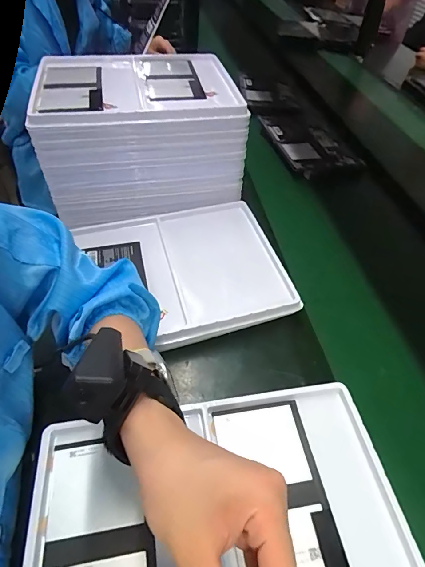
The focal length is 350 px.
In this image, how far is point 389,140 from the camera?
1053 millimetres

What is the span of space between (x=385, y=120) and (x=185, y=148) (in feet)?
2.578

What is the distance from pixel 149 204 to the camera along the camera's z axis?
2.001 ft

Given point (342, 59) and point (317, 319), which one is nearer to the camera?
point (317, 319)

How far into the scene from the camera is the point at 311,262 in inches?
25.11

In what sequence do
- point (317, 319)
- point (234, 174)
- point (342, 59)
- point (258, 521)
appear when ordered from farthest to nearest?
point (342, 59)
point (234, 174)
point (317, 319)
point (258, 521)

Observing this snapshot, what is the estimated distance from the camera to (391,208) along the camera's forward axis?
2.437ft

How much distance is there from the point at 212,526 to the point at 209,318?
28.9 cm

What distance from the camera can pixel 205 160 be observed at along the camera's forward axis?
1.912 ft

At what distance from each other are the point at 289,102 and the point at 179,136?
23.36 inches

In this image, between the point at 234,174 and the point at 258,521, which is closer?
the point at 258,521

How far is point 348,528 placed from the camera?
0.310 m

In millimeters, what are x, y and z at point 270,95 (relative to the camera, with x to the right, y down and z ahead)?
(166, -539, 1016)

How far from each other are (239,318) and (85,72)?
0.504 meters

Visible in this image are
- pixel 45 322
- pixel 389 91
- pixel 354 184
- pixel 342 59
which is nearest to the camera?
pixel 45 322

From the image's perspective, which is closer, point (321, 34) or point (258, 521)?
point (258, 521)

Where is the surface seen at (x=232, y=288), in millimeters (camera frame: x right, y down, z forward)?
(28, 8, 513)

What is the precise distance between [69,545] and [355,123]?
1.319 m

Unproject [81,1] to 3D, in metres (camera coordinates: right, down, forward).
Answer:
(-0.319, -0.683, 0.859)

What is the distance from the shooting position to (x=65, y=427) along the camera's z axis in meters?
0.354

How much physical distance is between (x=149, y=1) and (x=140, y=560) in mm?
1340

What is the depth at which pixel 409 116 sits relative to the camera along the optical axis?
1.071 m

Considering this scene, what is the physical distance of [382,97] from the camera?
1132 millimetres
